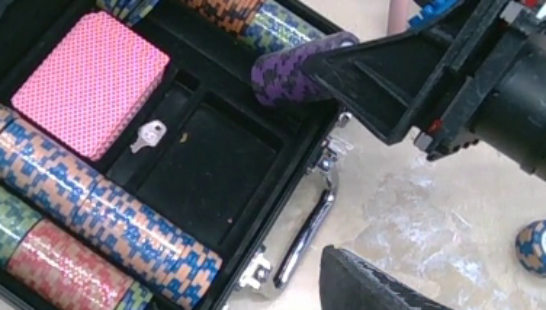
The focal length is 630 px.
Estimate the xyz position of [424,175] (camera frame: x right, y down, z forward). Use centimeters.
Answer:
(11.3, 1.6, 50.4)

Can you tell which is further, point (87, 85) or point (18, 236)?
point (87, 85)

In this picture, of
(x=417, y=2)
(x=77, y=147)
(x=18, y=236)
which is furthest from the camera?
(x=417, y=2)

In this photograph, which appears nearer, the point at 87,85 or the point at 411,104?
the point at 411,104

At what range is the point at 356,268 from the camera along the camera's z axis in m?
0.128

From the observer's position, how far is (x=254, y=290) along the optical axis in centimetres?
40.0

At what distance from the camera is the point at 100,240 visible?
367 mm

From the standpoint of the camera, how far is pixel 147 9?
0.432 m

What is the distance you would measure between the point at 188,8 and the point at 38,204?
187 mm

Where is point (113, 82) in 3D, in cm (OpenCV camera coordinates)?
(-11.0, -5.0, 41.8)

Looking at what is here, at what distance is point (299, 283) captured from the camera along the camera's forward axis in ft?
1.446

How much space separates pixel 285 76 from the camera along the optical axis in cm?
41.9

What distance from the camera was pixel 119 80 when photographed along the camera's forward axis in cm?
42.0

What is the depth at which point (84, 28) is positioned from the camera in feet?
1.397

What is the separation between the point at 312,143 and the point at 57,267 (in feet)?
0.625

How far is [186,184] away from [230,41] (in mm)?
114

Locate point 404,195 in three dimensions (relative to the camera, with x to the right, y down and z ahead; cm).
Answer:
(9.6, 3.1, 49.2)

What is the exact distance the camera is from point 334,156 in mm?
451

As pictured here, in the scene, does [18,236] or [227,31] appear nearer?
[18,236]

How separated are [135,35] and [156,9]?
3.9cm

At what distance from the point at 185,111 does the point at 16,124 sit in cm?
12.2

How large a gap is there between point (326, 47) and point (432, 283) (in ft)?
0.627

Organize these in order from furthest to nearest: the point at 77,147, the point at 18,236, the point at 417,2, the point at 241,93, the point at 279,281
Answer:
1. the point at 417,2
2. the point at 241,93
3. the point at 279,281
4. the point at 77,147
5. the point at 18,236
